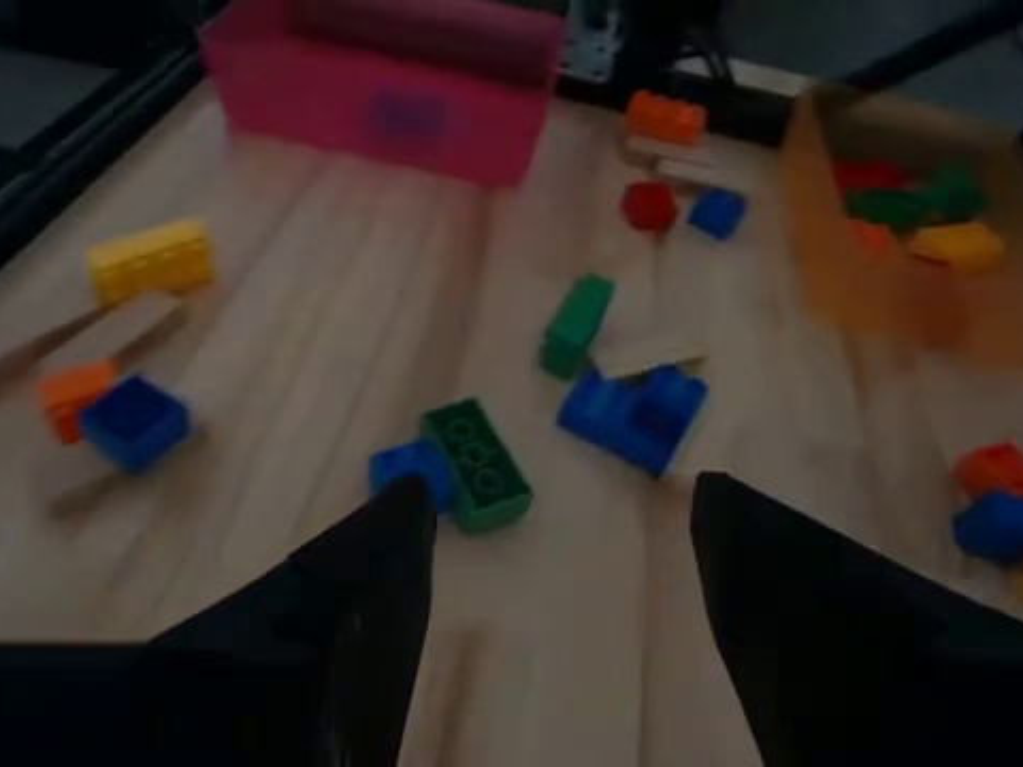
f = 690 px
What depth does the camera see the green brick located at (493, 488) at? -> 33.1 centimeters
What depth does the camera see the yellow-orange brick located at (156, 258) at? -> 38.5 centimeters
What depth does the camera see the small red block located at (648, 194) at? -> 51.9 centimeters
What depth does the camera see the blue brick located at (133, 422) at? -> 30.1 centimeters
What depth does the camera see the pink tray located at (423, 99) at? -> 48.3 centimeters
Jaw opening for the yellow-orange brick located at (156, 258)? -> 3.3 centimeters
